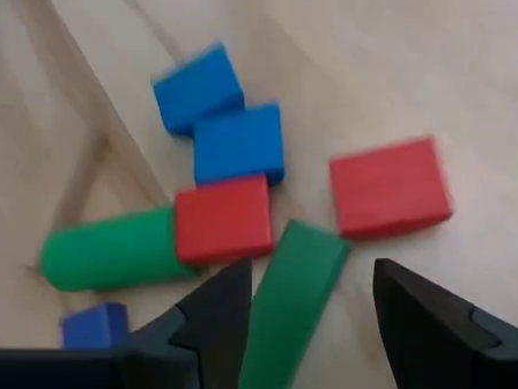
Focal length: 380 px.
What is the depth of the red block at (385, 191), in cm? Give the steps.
Real size ≈ 3.6 cm
Edge pixels: (336, 204), (442, 178)
Size in pixels = √((442 − 336)² + (204 − 178)²) = 109 px
Distance = focal length × real size ÷ size in pixels = 380 × 3.6 ÷ 109 = 12.6 cm
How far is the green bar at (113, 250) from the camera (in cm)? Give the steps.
Real size ≈ 2.9 cm
Edge pixels: (108, 220), (121, 287)
Size in pixels = √((121 − 108)² + (287 − 220)²) = 68 px
Distance = focal length × real size ÷ size in pixels = 380 × 2.9 ÷ 68 = 16.2 cm
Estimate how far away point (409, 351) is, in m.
0.082
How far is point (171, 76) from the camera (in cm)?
17.1
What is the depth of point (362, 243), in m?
0.145
